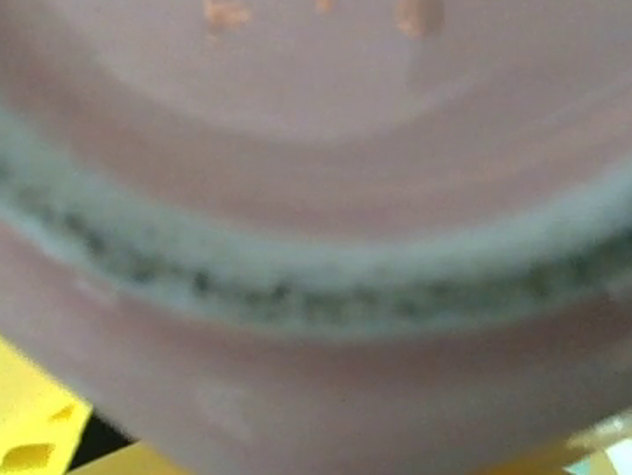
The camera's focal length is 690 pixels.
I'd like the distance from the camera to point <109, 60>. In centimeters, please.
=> 5.9 centimeters
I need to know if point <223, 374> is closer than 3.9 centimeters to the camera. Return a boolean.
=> false
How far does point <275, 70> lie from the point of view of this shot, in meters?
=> 0.057 meters
